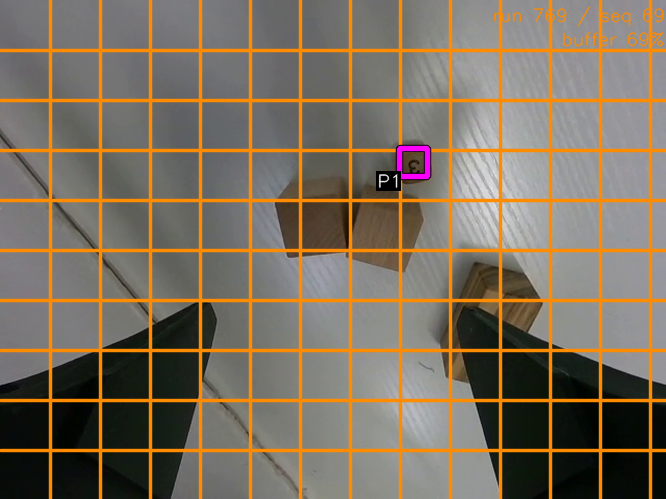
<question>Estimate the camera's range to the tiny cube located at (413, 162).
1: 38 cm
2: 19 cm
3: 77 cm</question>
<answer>2</answer>
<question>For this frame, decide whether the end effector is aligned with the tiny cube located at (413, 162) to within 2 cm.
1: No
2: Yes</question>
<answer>1</answer>
